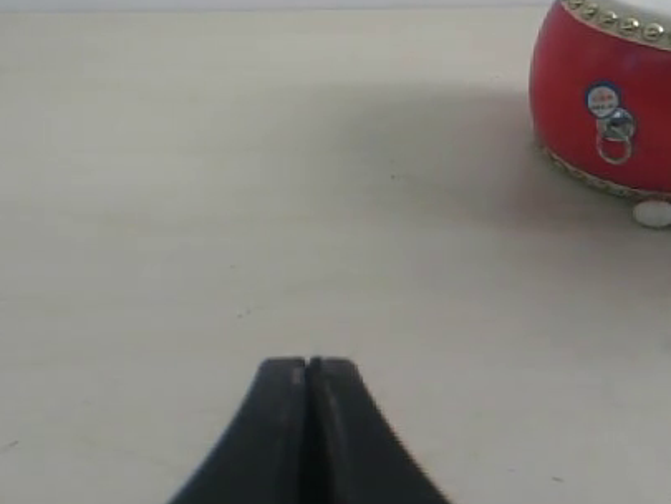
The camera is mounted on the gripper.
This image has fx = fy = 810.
- depth reading for point (428, 289) (cm): 40.3
- distance between point (582, 486) and point (232, 431) (cm): 25.7
- viewer distance to point (463, 80) (cm): 57.5
- camera range to point (232, 431) (cm): 9.4
- closer to viewer point (582, 486) vs point (411, 262): point (582, 486)
- sensor-to-point (567, 246) distance (cm): 43.2
- lens-to-point (459, 319) distance (cm): 38.8
